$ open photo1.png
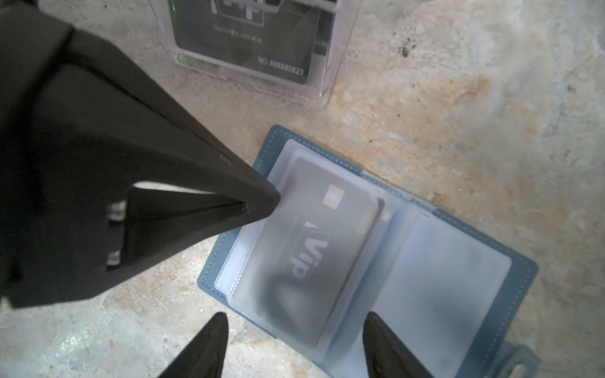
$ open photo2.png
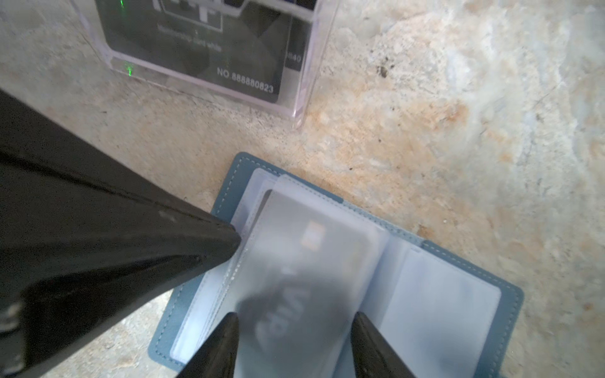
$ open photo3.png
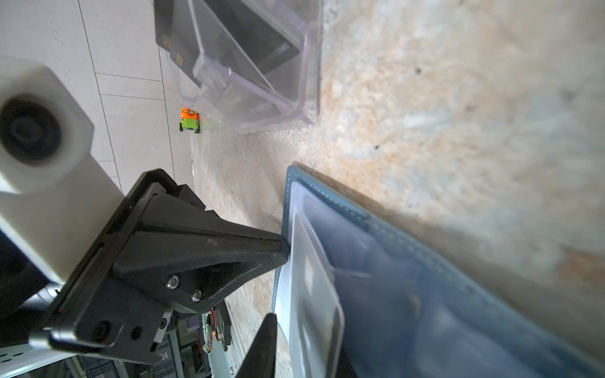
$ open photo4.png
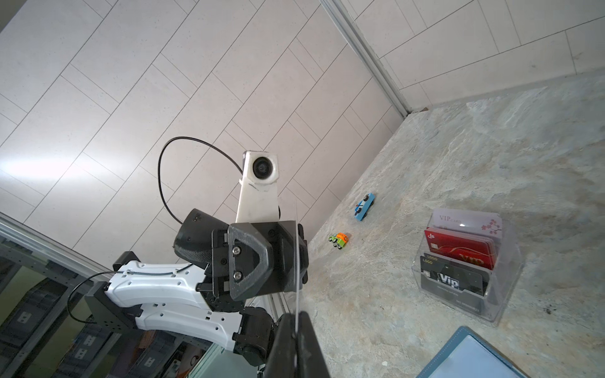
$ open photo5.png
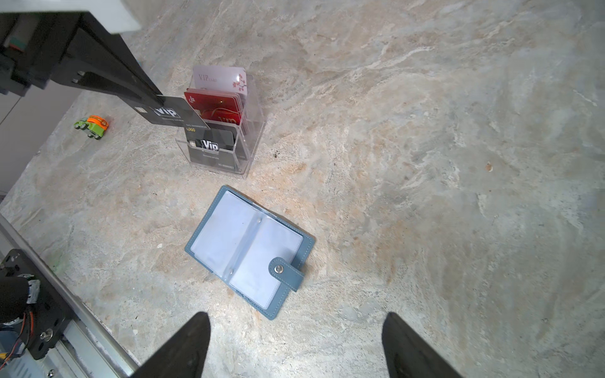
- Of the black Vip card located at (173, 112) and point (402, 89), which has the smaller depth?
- the black Vip card located at (173, 112)
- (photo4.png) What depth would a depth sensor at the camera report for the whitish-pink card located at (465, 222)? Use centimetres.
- 31.5 cm
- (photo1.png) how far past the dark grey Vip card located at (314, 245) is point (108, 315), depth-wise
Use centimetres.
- 2.4 cm
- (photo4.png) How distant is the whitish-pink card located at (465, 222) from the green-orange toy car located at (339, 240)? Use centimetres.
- 30.0 cm
